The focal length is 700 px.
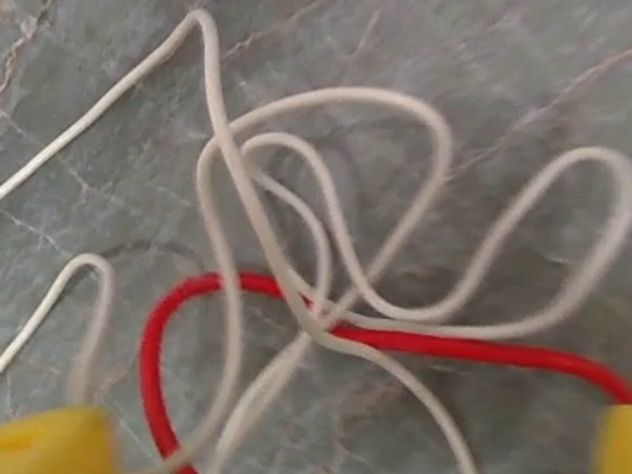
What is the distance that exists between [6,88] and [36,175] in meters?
0.017

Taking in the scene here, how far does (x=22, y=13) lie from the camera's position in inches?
4.89

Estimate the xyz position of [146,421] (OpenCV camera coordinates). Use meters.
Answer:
(-0.030, 0.032, 0.127)

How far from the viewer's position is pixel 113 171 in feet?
0.406

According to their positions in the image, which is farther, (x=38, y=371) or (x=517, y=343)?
(x=38, y=371)

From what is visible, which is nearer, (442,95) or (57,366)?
(442,95)

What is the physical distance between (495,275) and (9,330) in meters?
0.088

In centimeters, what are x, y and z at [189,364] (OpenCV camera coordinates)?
(-2.2, 2.2, 12.4)

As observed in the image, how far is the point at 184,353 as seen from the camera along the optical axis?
0.408 ft

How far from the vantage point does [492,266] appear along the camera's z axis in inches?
4.36

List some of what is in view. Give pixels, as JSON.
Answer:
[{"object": "white cable", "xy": [223, 164]}]

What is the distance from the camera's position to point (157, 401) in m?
0.120

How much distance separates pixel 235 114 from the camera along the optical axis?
4.62 inches

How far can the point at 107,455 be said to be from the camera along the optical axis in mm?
98

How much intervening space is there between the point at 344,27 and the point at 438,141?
24mm

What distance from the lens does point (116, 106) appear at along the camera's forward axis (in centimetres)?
12.2
